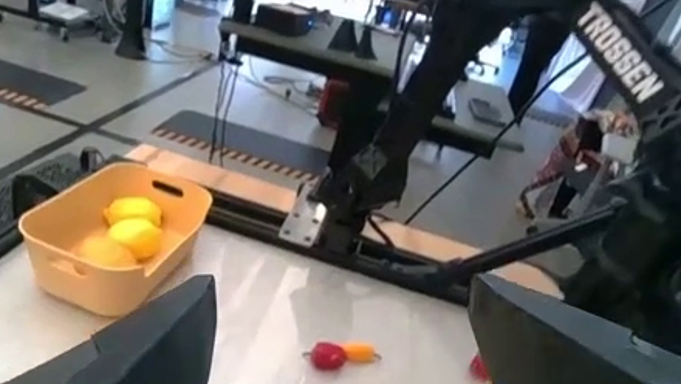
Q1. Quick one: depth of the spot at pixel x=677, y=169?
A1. 40.1 cm

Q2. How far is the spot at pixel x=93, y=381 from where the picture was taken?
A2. 5.9 cm

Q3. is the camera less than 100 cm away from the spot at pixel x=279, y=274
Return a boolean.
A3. true

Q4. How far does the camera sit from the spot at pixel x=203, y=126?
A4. 334.6 cm

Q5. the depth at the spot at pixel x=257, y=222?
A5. 73.6 cm

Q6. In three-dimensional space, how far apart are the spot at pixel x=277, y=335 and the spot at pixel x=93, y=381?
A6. 51.1 cm

